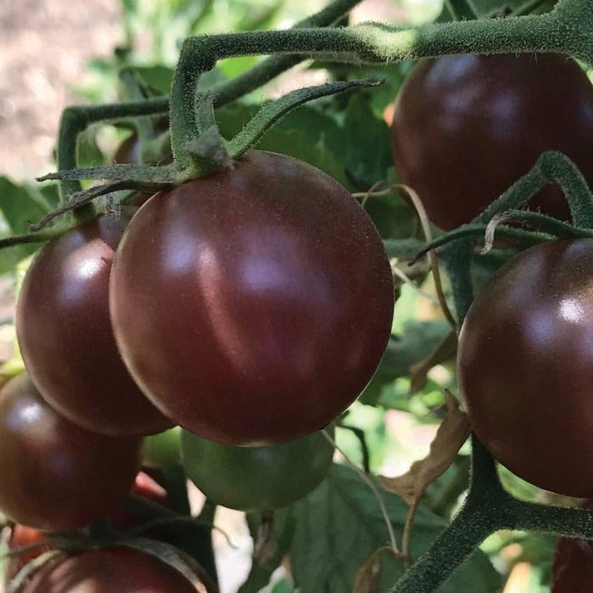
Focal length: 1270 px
Measured from the camera, the dark purple tomato at pixel 252,300 is 15 centimetres away.
From the unripe green tomato at pixel 256,470 to the dark purple tomato at pixel 252,300 it is 6 centimetres.
Comparing how far the unripe green tomato at pixel 256,470 and the point at 369,314 are from the camera, the farther is the unripe green tomato at pixel 256,470.
Seen from the camera, the point at 147,313 lies at a depth of 15 centimetres.
